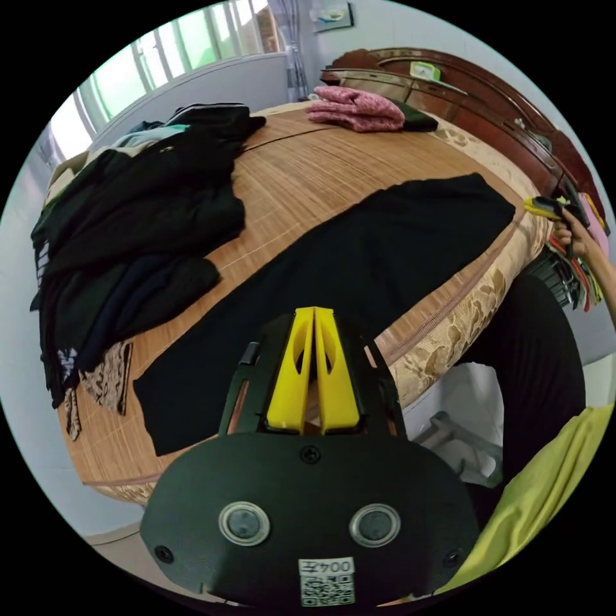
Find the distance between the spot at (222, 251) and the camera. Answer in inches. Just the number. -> 12.0
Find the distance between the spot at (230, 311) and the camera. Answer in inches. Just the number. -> 9.9
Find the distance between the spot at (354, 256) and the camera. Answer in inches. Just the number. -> 10.0
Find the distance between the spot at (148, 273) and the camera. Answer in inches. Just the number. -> 9.5
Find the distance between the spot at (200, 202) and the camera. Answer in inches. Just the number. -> 11.8
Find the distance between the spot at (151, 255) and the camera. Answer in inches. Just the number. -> 9.4
